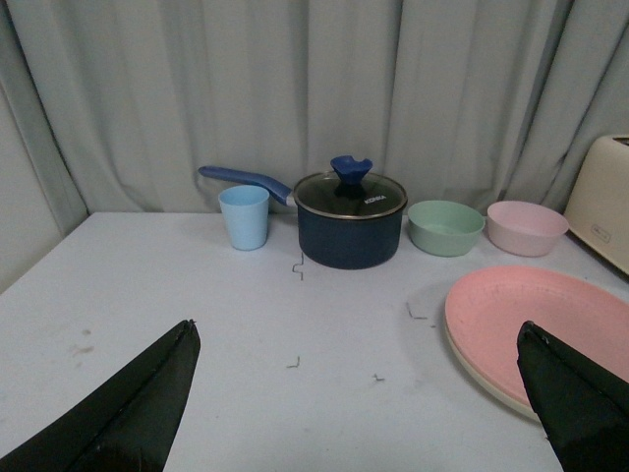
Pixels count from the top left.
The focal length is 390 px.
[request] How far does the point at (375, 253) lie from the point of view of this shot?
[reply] 22.2 inches
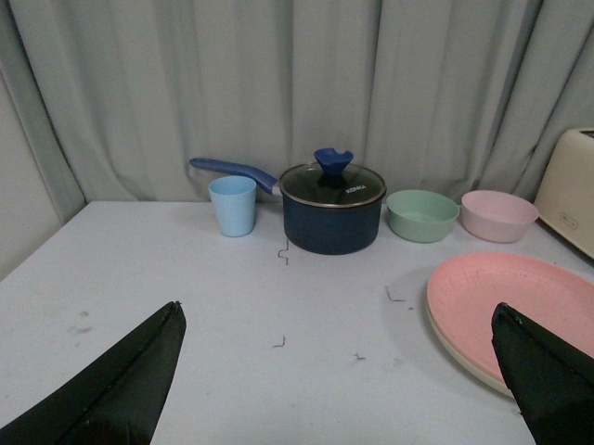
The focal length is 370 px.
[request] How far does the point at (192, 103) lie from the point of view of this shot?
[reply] 23.7 inches
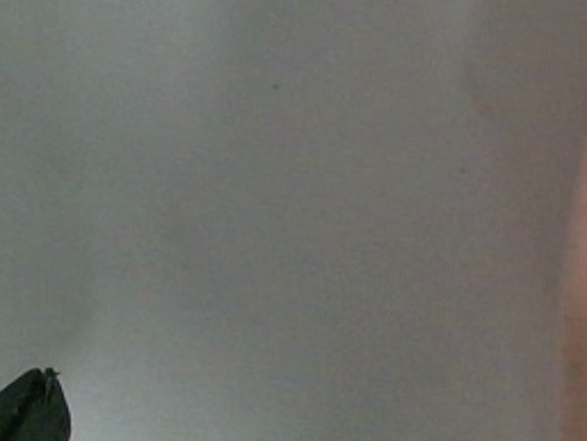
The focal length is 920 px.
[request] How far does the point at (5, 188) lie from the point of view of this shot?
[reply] 4.3 inches
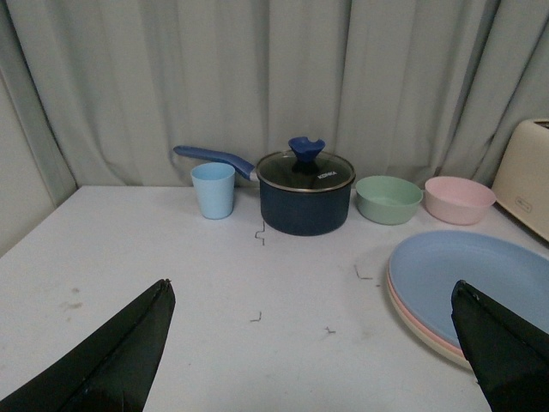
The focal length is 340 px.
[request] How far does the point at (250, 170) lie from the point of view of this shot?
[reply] 24.2 inches
